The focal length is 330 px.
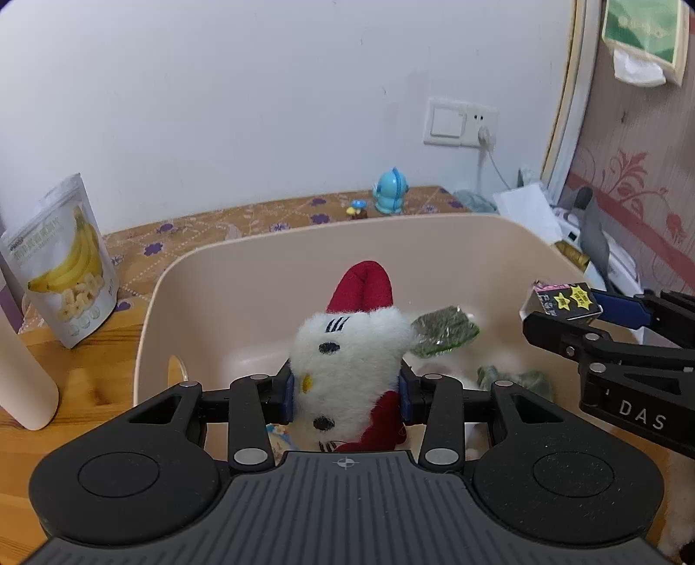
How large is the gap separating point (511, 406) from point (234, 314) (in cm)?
20.5

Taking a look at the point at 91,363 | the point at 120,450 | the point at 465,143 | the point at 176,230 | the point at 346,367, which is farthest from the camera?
the point at 465,143

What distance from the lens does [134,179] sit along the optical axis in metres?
0.39

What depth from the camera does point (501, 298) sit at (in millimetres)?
284

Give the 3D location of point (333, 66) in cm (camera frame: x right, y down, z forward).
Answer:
(-1.8, -31.5, 39.1)

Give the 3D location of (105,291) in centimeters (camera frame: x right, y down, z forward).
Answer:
(-26.5, 0.8, 28.4)

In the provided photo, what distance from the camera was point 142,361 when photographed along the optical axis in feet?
0.42

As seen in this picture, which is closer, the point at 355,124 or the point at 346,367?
the point at 346,367

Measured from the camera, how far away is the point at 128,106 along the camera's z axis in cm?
31.7

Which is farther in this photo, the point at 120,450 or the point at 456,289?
the point at 456,289

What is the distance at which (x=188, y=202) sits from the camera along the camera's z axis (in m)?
0.45

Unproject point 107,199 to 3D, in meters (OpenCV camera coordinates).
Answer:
(-0.363, -0.129, 0.384)

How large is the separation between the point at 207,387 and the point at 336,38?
0.46 meters

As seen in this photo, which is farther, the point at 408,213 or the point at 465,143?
the point at 465,143

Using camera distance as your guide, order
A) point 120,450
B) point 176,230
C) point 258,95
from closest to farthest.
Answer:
point 120,450
point 258,95
point 176,230

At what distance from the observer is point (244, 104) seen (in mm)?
387

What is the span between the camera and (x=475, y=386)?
25.7 centimetres

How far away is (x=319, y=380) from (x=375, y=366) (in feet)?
0.07

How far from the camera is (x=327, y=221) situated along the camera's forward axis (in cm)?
45.7

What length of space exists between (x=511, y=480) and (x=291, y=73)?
0.48 meters

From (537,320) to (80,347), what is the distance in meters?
0.40

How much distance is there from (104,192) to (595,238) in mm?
797

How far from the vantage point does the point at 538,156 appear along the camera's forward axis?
0.64 m
